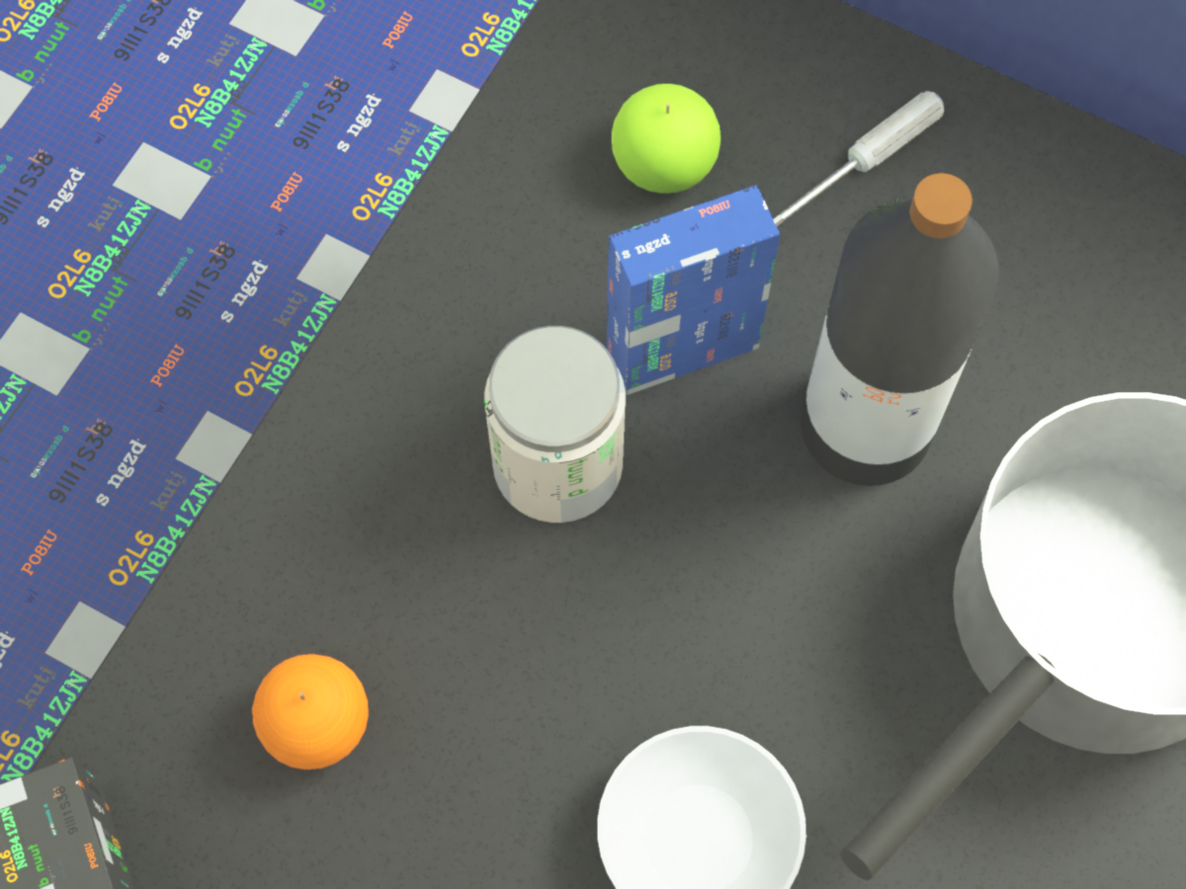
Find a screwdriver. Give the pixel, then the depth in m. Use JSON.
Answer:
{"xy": [879, 143], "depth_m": 1.382}

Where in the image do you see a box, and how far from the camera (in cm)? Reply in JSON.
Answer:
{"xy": [689, 288], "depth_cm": 121.5}

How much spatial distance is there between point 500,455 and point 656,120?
26.7cm

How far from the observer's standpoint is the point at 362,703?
1.211 m

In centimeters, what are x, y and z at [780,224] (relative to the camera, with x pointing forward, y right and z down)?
(138.2, 13.0, -15.3)

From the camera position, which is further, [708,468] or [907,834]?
[708,468]

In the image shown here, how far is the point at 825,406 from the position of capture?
1.239 metres

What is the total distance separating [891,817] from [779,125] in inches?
21.19

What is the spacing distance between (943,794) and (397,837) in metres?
0.340

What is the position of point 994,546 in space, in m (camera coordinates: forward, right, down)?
(1.290, 0.261, 0.066)

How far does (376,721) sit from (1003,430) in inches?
17.93

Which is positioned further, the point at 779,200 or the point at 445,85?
the point at 445,85

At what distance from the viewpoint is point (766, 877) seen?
120.1 centimetres

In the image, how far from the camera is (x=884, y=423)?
121.0 cm

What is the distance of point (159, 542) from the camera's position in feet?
6.805

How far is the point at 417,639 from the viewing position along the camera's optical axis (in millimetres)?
1271

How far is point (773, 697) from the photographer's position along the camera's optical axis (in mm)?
1257

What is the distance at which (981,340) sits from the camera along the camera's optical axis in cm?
134.9

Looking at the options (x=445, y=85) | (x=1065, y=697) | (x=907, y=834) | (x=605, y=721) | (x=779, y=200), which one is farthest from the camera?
(x=445, y=85)
